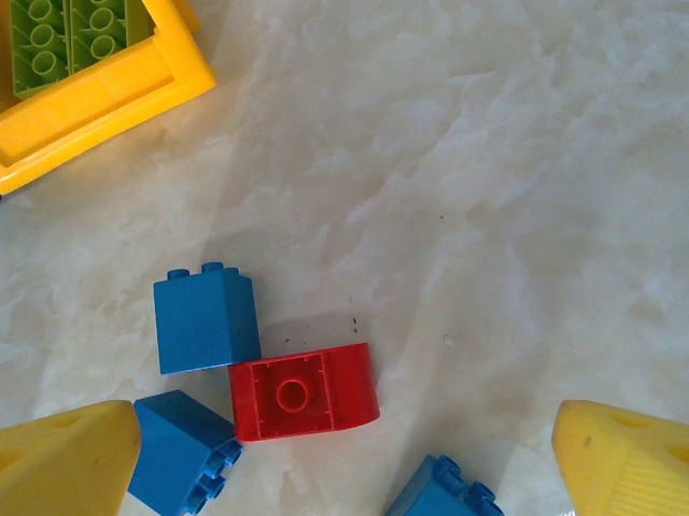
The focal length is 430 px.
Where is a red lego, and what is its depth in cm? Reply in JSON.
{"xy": [314, 391], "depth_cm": 17.0}
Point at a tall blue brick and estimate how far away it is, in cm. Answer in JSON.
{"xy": [436, 491], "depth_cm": 14.8}
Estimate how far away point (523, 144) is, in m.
0.193
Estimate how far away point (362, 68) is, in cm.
21.2
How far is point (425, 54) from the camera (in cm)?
20.7
